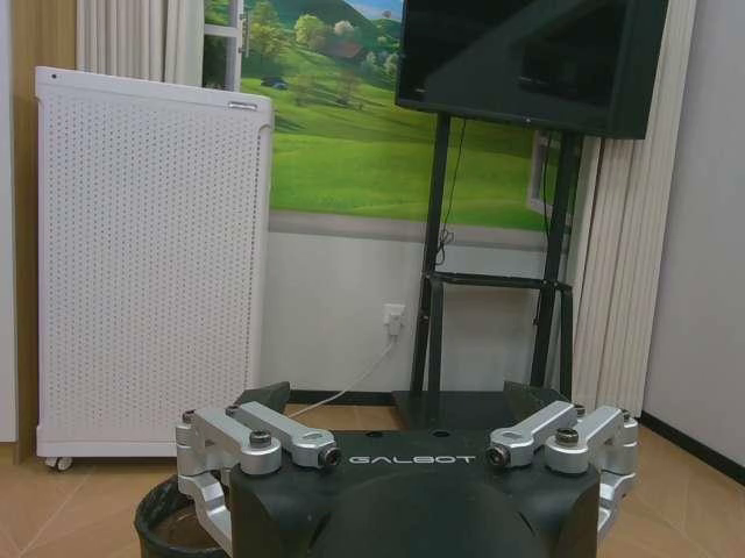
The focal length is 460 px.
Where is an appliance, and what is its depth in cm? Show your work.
Position in the image: (146, 256)
Edges: (154, 81), (155, 455)
Span in the image = √((155 - 154)² + (455 - 81)²) = 374 px
Actual span ≈ 98.5 cm
Depth = focal length × actual span / span in the image = 460 × 98.5 / 374 = 121.1 cm
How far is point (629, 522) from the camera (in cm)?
127.5
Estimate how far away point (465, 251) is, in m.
1.858
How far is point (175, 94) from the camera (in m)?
1.127
